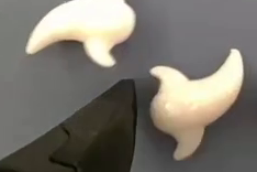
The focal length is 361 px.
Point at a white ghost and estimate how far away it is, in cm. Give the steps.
Pixel: (193, 108)
Opposite edges: (151, 117), (236, 97)
Span in the image = sqrt((236 - 151)^2 + (117 - 97)^2) = 87 px
Physical span ≈ 2.6 cm
Depth = focal length * physical span / span in the image = 361 * 2.6 / 87 = 10.8 cm
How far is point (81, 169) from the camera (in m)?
0.060
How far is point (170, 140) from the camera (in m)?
0.112
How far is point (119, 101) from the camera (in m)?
0.089
